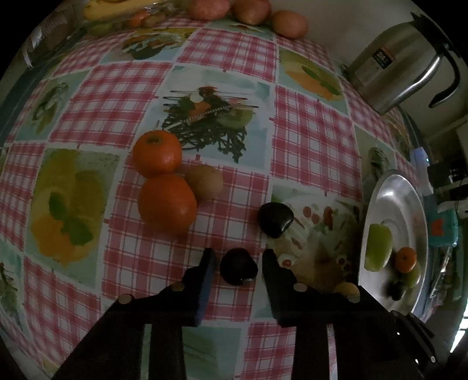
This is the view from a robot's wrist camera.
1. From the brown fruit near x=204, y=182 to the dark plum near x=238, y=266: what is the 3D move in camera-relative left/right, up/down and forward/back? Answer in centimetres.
2 cm right / 6 cm down / 0 cm back
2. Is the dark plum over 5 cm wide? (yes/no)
No
